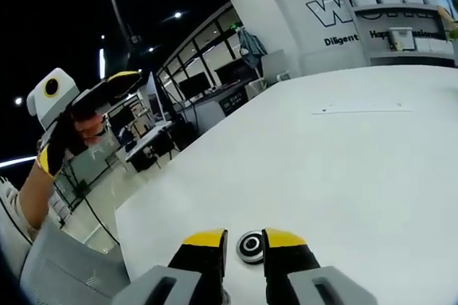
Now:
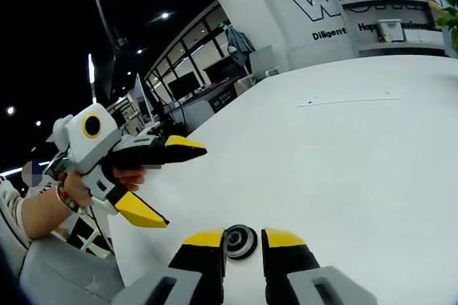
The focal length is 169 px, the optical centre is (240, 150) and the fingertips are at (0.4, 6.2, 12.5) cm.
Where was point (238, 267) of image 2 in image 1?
[254, 272]
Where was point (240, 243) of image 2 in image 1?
[257, 249]
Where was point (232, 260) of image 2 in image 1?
[248, 265]
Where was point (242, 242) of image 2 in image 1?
[259, 248]
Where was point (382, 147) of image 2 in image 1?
[392, 159]
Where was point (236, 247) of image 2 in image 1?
[253, 252]
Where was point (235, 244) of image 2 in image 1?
[252, 249]
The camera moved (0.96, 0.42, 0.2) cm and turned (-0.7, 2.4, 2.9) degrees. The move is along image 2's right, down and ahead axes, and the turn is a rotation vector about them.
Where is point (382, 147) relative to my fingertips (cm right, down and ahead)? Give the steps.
Match in image 1: (392, 159)
Lens distortion: too large to triangulate
Estimated depth ≈ 18.5 cm
Right of the camera ≈ 21.2 cm
Down from the camera ≈ -0.4 cm
From the fingertips = (right, down, depth) − fingertips = (21.2, -0.4, 18.5) − (0.4, 6.2, 12.5) = (20.8, -6.6, 6.0) cm
Between the fingers? no
